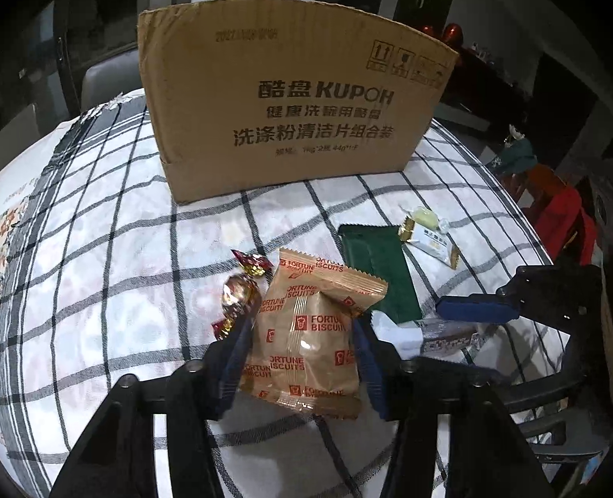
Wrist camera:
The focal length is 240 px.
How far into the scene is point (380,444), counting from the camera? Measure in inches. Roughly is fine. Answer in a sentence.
The distance between the lens and point (380,444) is 4 in.
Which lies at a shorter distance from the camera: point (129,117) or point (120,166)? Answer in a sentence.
Between point (129,117) and point (120,166), the one more in the foreground is point (120,166).
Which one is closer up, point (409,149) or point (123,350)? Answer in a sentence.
Looking at point (409,149) and point (123,350), the camera sits closer to point (123,350).
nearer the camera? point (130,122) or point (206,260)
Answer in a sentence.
In this photo, of point (130,122) and point (206,260), the one closer to the camera is point (206,260).
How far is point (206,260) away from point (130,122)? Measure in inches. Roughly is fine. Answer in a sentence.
A straight line from point (206,260) to point (130,122) would be 12 in long.
